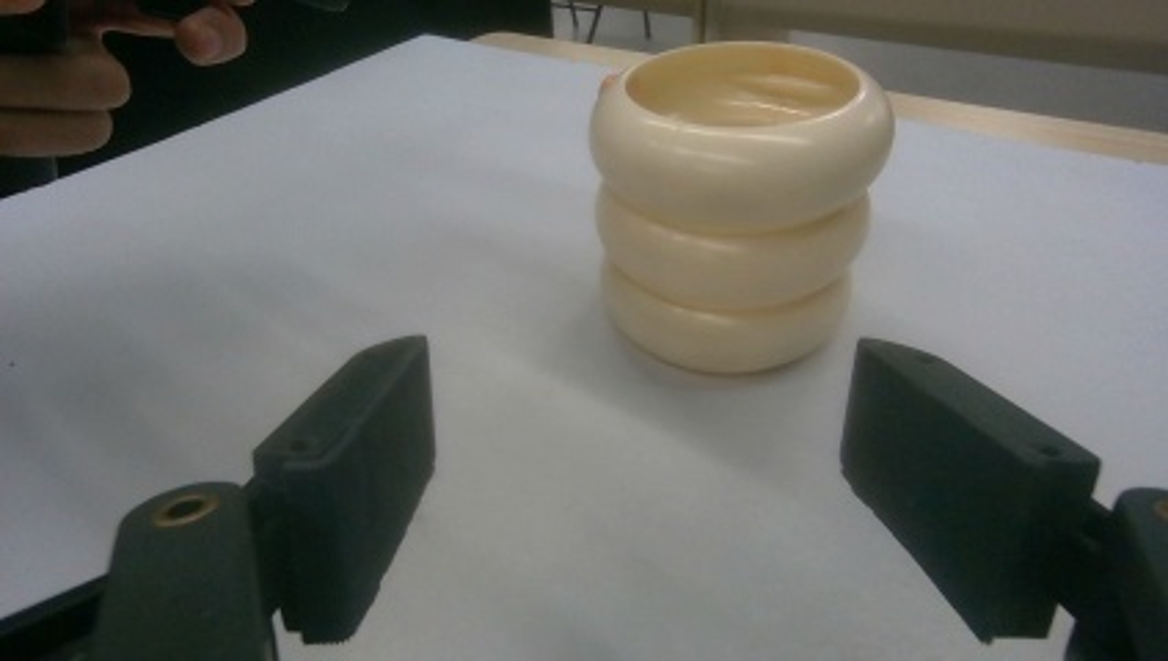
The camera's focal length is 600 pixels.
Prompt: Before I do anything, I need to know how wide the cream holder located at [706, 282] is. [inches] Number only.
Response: 3.7

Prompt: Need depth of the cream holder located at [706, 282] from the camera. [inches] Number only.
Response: 8.0

